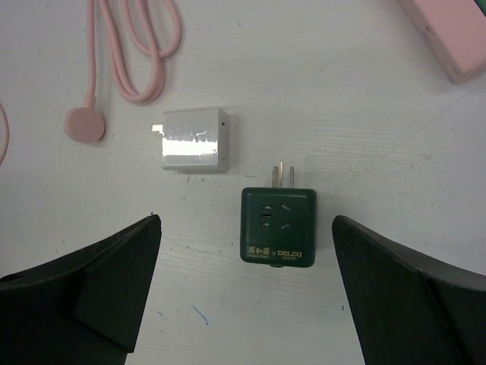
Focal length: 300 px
Given the plug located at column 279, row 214, is the white charger left or right of it in the image? left
Is the white charger small enough across to fit between gripper fingers set to 4 cm? Answer yes or no. no
Using the plug as the origin, is the white charger up or down along the image's vertical axis? up
